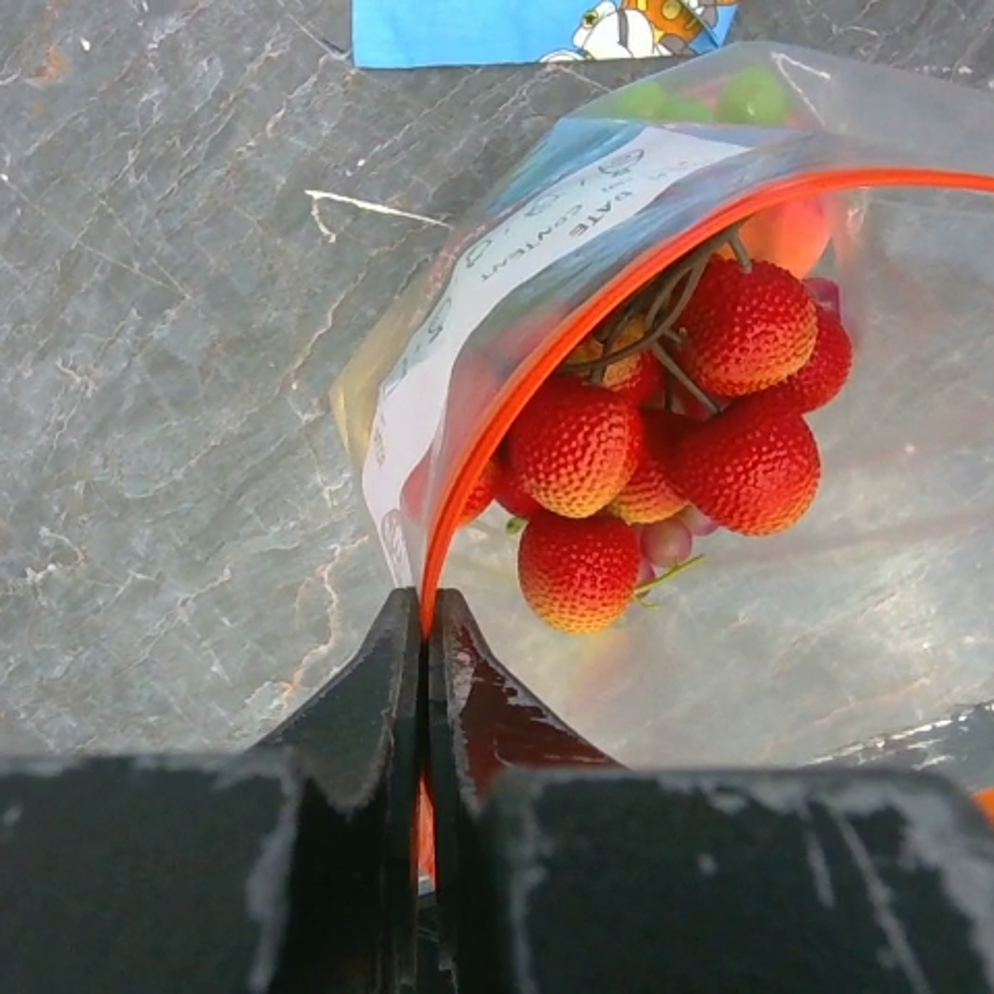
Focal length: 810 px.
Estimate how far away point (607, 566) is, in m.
0.24
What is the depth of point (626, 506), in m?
0.24
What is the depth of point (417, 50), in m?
0.34
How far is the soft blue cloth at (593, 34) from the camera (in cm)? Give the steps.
Physical size ≈ 15.3 cm
Endpoints: (353, 34), (725, 34)
Apparent size = 725 - 353 = 372 px
Depth = focal length * physical size / apparent size = 810 * 15.3 / 372 = 33.3 cm
